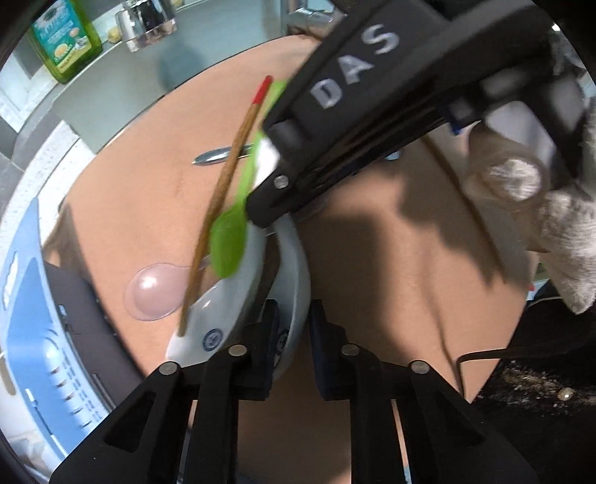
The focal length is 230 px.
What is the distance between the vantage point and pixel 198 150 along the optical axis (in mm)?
156

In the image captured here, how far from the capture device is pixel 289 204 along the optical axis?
0.342 feet

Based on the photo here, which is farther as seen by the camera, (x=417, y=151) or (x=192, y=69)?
(x=192, y=69)

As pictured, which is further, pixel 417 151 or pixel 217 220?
pixel 417 151

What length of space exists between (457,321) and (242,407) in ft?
0.526

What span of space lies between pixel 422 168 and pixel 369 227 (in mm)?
75

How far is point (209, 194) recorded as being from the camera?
148mm

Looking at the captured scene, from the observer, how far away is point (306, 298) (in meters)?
0.119

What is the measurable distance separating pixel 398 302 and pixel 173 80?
343mm

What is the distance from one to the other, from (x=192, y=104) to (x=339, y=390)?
0.238 metres

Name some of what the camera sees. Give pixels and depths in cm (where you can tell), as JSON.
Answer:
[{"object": "brown mat", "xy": [372, 279], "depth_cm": 13.6}, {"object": "green bottle", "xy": [65, 41]}, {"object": "blue slotted basket", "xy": [26, 316]}, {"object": "clear pink spoon", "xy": [156, 294]}, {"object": "red-tipped chopstick", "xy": [223, 193], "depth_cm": 14.5}, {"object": "green plastic spoon", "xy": [228, 238], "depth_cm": 12.5}]

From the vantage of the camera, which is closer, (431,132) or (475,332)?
(475,332)

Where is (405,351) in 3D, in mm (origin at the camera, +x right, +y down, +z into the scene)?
(72, 68, 126)

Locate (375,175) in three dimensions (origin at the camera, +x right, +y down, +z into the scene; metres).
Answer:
(0.059, -0.052, 0.152)

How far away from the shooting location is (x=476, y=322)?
12.9cm

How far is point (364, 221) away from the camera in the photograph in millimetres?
144

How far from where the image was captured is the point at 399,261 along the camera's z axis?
0.139 m

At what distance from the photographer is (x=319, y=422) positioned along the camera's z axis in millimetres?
116
